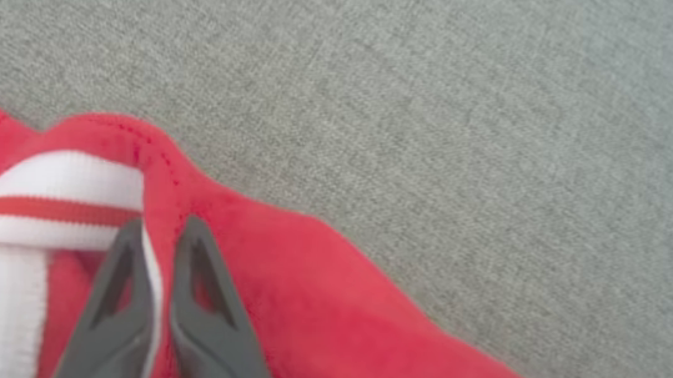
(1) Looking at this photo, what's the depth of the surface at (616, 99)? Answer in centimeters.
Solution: 20 centimeters from the camera.
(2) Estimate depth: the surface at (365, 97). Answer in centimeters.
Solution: About 16 centimeters.
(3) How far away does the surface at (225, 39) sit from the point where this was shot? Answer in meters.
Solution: The camera is 0.15 meters from the surface at (225, 39).
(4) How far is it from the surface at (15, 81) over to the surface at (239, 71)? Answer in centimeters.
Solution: About 5 centimeters.
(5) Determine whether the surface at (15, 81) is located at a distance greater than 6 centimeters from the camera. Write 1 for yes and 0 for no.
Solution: 1
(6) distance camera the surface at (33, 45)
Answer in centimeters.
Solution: Around 13 centimeters.
